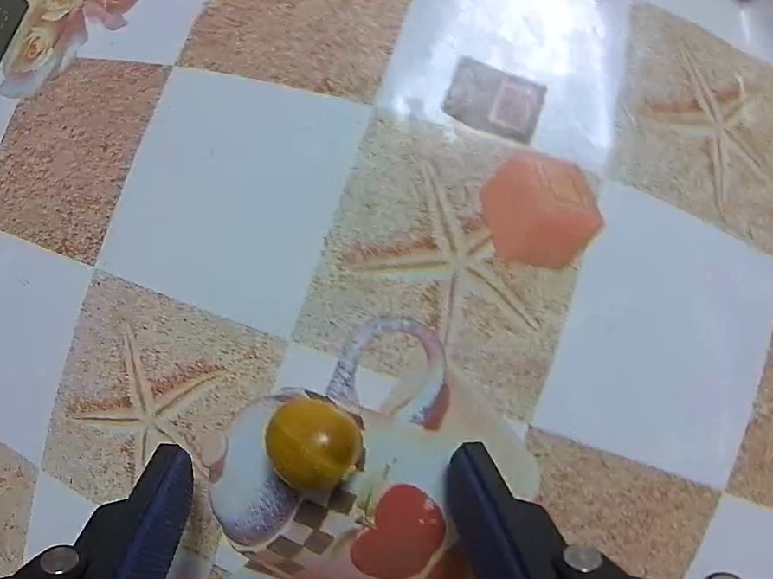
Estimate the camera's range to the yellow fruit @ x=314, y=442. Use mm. Roughly 116mm
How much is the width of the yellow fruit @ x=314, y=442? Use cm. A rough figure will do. Roughly 2cm
